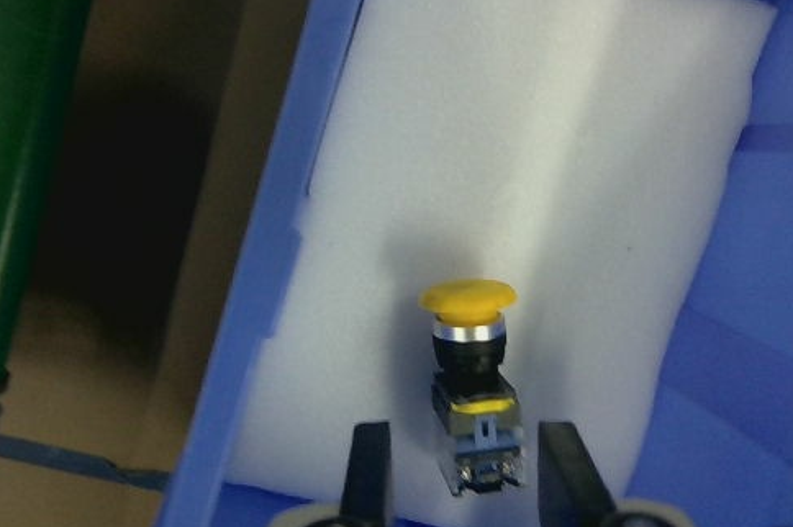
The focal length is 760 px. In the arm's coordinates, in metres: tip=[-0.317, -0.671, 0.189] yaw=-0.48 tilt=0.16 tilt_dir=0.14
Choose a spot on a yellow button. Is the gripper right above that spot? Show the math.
Yellow button: pixel (461, 301)
Spot straight below the gripper: (388, 326)
Gap right in the picture ≈ 0.026 m
Gap up in the picture ≈ 0.013 m
Picture right, in the arm's axes = (cos(yaw), sin(yaw)) = (cos(-0.48), sin(-0.48)) = (0.887, -0.462)
Picture up, in the arm's axes = (-sin(yaw), cos(yaw)) = (0.462, 0.887)
Move = gap right * picture right + gap up * picture up = 0.026 * (0.887, -0.462) + 0.013 * (0.462, 0.887) = (0.029, 0.000) m
New position = tip + move = (-0.317, -0.671) + (0.029, 0.000) = (-0.288, -0.671) m
Distance to move = sqrt(0.029^2 + 0.000^2) = 0.029 m
Lined up (within 0.02 m)? 0.029 >= 0.02, so no
